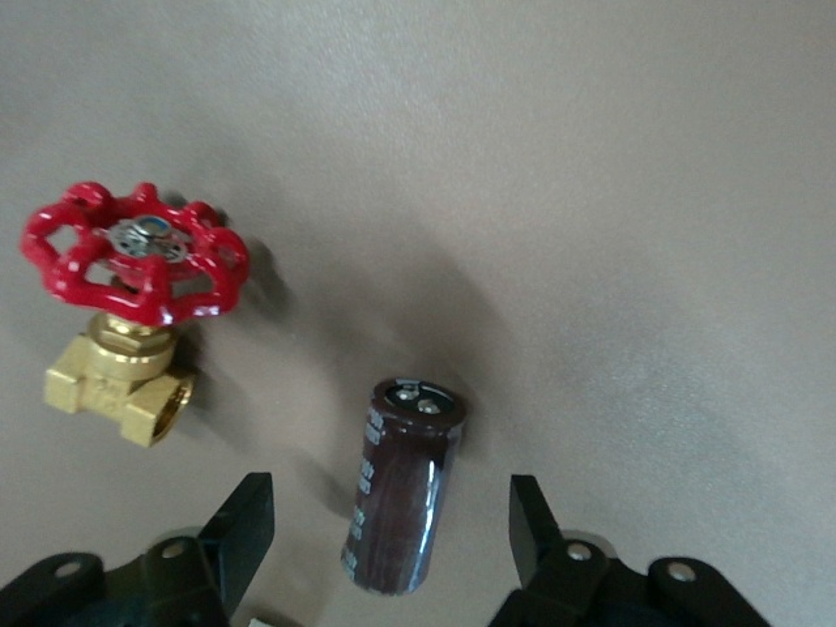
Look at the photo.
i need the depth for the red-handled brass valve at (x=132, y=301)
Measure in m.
0.116 m

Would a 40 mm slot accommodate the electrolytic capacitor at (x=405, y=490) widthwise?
Yes

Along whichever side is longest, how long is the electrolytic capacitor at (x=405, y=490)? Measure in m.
0.068 m

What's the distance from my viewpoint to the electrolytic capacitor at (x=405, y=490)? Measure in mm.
150 mm

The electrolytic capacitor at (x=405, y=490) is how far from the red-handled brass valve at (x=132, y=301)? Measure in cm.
8.9 cm

